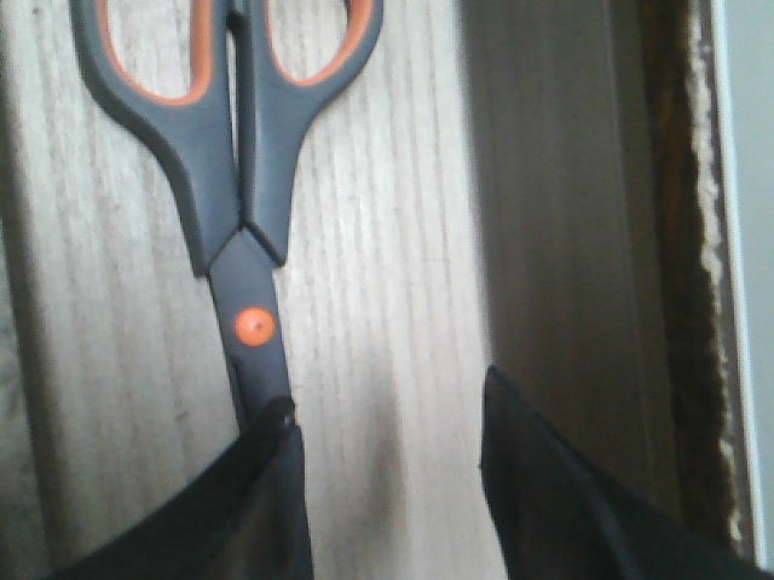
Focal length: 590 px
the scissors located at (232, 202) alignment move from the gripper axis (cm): 3.9 to the left, 3.8 up
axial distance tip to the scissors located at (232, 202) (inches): 1.6
